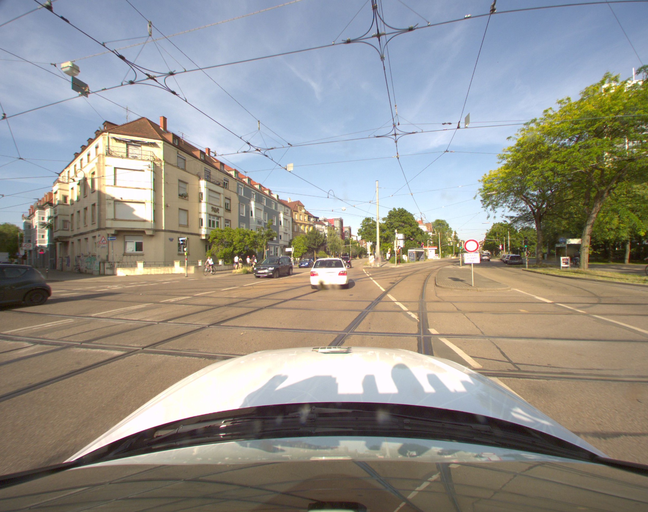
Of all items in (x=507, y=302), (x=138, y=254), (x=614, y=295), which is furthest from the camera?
(x=138, y=254)

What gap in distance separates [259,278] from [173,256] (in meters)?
15.1

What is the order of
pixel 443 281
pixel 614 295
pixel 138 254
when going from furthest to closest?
pixel 138 254 > pixel 443 281 > pixel 614 295

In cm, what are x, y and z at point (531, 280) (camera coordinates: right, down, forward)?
(1263, 157, 1506)

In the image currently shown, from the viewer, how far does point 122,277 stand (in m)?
20.4

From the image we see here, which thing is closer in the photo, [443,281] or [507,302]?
[507,302]

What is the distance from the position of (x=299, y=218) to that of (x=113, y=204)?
52.8 m

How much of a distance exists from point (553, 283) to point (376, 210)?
20870 mm

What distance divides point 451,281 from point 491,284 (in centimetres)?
213

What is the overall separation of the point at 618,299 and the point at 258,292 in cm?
1341

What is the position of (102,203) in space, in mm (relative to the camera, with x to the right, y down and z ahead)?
(-22702, -5054, 24359)

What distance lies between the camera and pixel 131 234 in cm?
2521

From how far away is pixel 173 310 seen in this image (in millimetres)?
7202

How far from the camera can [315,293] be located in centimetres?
1020

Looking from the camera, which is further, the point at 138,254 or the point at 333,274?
the point at 138,254

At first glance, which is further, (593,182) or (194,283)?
(593,182)

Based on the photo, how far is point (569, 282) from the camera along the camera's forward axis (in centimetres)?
1368

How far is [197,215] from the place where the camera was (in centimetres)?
3115

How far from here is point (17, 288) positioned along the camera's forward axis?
7.88m

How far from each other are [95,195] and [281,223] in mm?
37716

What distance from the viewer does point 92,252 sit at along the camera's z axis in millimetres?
26121

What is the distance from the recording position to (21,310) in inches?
297

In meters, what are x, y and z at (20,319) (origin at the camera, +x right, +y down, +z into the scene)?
(-8.00, 1.66, 6.30)
